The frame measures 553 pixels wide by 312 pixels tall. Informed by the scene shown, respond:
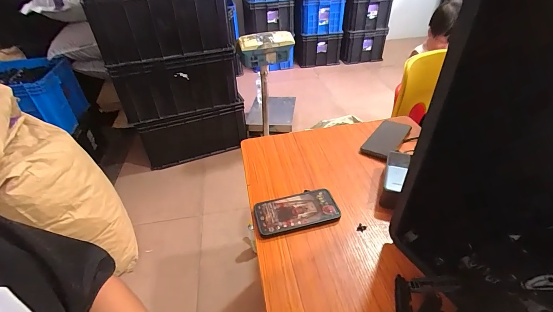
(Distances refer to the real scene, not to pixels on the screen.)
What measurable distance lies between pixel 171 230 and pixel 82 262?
3.407 feet

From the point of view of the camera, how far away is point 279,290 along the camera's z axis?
445mm

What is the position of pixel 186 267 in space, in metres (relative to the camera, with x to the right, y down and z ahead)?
(-0.379, 0.467, 1.172)

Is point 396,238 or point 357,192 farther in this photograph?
point 357,192

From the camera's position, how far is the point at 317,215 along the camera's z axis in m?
0.539

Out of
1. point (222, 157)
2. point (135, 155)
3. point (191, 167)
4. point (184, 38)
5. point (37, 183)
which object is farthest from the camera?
point (135, 155)

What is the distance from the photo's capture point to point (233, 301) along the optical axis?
3.509ft

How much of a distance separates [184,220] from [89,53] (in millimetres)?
1127

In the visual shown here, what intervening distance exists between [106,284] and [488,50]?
0.529 metres

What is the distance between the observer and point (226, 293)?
1.091 metres

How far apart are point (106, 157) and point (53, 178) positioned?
3.982ft

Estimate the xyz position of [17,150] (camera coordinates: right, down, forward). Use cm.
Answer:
(-87.5, -1.9, 94.2)

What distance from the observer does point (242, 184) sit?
152.8cm

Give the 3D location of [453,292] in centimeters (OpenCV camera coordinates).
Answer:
(25.4, 19.6, 40.0)

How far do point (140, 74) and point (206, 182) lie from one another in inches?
24.97

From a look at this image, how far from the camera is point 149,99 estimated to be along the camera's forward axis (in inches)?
56.77

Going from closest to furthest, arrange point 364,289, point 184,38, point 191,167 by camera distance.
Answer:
point 364,289 → point 184,38 → point 191,167

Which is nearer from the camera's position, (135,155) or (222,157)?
(222,157)

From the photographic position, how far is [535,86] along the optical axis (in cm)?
34.7

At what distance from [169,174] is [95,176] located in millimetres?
599

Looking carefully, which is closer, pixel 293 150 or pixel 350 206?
pixel 350 206

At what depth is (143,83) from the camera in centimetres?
138.6

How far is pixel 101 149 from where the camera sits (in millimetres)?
1997
